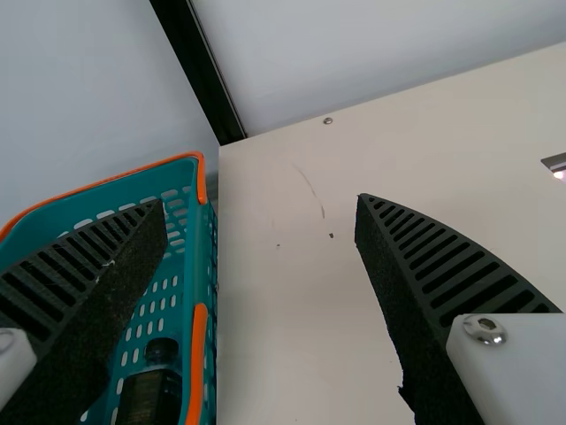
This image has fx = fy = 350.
Does the point at x=417, y=320 appear closer to the camera than the point at x=427, y=17 in this picture? Answer in JSON.
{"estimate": true}
whether the point at x=491, y=345 is farther from the viewer than the point at x=189, y=148
Answer in JSON.
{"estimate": false}
Work out whether the point at x=70, y=285 or the point at x=91, y=187 is the more distant one. Answer in JSON.
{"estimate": "point at x=91, y=187"}
What's the distance from my viewpoint to the point at x=69, y=136 in centimeters? A rough figure will do. Answer in JSON.
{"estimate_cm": 57}
